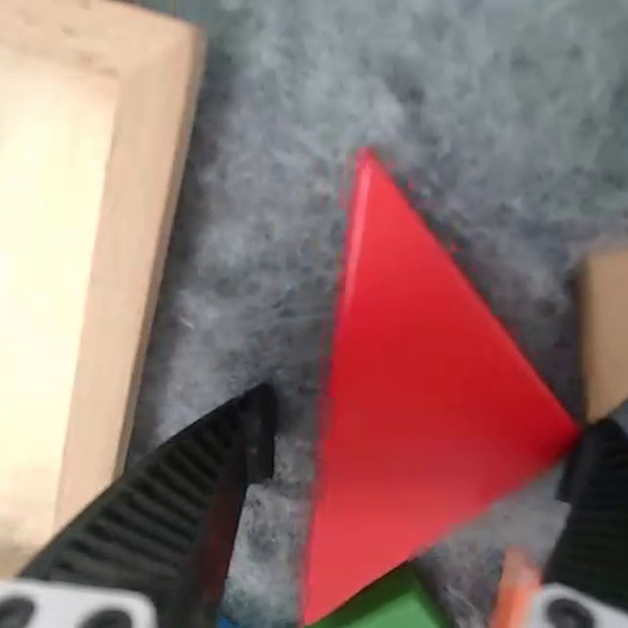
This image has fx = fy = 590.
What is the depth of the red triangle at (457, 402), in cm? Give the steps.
Real span ≈ 4.6 cm
Edges: (326, 385), (571, 418)
Span in pixels = √((571 − 326)² + (418 − 385)²) = 247 px
Distance from the camera = focal length × real span / span in pixels = 590 × 4.6 / 247 = 11.0 cm
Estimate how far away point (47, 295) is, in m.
0.108
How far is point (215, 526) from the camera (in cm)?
9.1
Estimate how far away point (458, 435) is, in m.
0.109
